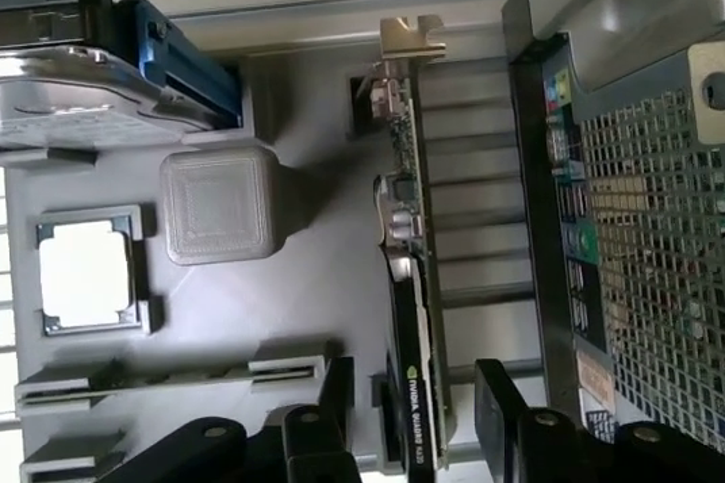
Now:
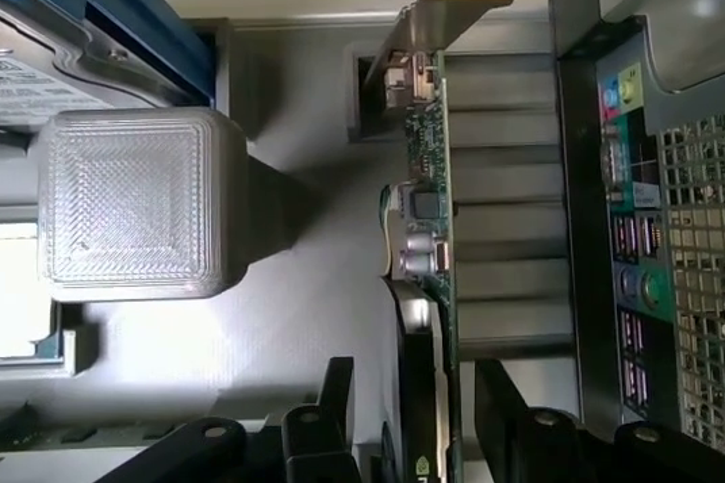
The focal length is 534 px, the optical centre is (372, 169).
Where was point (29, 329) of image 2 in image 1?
[113, 302]
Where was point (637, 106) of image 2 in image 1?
[568, 101]
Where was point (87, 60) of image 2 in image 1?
[159, 105]
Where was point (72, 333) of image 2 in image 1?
[145, 303]
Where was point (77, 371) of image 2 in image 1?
[151, 332]
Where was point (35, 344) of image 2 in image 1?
[119, 313]
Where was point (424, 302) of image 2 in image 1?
[407, 259]
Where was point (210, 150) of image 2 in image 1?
[261, 172]
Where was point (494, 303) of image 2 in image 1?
[471, 260]
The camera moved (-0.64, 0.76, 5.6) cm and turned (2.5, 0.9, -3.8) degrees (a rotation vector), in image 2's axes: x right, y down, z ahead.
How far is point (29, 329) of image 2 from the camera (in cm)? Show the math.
Match in image 1: (113, 302)
Lens distortion: small
Without the rotation = (113, 302) rotated by (-2.5, -0.9, 3.8) degrees = (90, 310)
Shift in x = 90 - 29 = 61 px
Pixels from centre = 90 - 372 = -282 px
Depth = (focal length · move right - pixels from centre · move ahead) / shift = (534 · (-0.64) - (-282) · 5.6) / 61 = (-341.76 - (-1579.2)) / 61 = 1237.44 / 61 = 20.3 cm
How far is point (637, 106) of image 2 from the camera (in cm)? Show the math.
Match in image 1: (568, 101)
Lens distortion: small
Without the rotation = (568, 101) rotated by (-2.5, -0.9, 3.8) degrees = (561, 138)
Shift in x = 561 - 637 = -76 px
Pixels from centre = 561 - 372 = 189 px
Depth = (focal length · move right - pixels from centre · move ahead) / shift = (534 · (-0.64) - 189 · 5.6) / (-76) = (-341.76 - 1058.4) / (-76) = -1400.16 / (-76) = 18.4 cm
